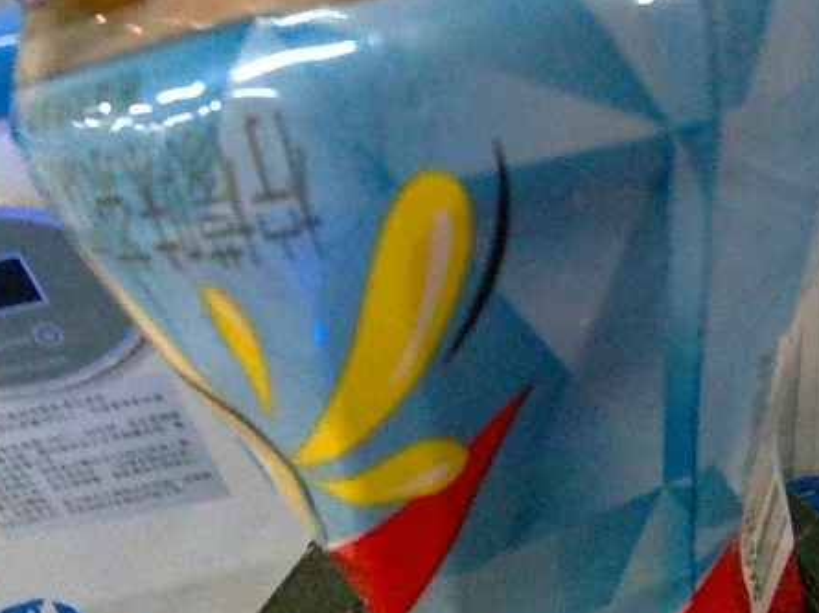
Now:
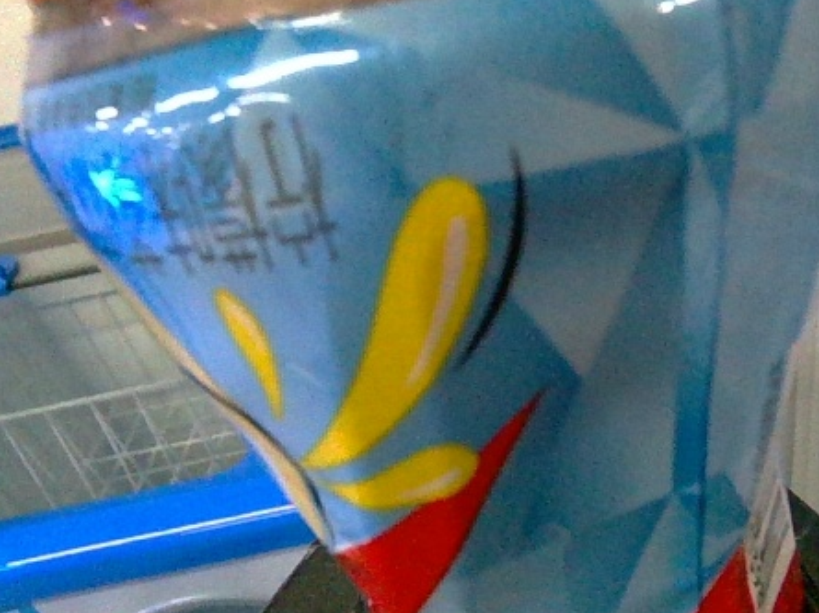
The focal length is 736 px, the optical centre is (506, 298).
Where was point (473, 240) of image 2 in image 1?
moved
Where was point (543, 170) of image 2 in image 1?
moved
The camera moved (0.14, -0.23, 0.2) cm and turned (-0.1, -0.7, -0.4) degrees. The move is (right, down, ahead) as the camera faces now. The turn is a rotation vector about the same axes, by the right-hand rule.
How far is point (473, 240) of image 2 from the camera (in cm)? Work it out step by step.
Match in image 1: it moved, so can't triangulate
Depth by eye ≈ 5.3 cm
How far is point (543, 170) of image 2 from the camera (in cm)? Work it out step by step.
Match in image 1: it moved, so can't triangulate
Depth by eye ≈ 5.2 cm
